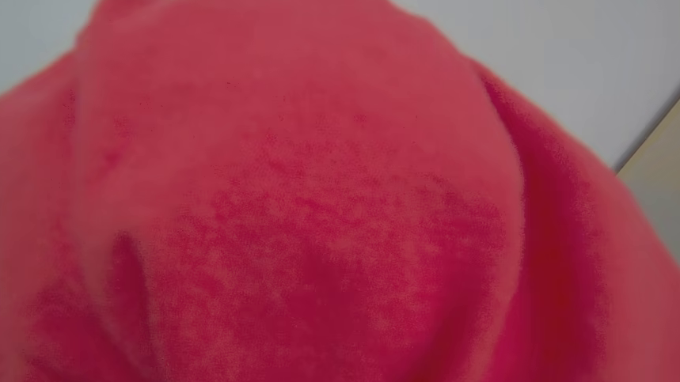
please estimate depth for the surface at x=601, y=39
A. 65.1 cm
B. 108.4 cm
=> A
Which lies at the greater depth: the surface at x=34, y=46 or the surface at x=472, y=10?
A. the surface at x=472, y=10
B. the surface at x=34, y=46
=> A
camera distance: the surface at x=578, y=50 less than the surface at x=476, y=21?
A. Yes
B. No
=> B
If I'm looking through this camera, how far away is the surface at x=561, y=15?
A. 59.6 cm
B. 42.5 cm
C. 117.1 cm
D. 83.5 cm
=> A
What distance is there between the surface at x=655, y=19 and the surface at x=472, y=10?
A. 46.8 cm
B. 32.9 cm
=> B
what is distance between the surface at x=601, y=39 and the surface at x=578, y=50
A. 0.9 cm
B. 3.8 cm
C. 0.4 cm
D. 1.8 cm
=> B
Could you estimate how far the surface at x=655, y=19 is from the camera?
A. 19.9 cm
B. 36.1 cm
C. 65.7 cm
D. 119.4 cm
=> C
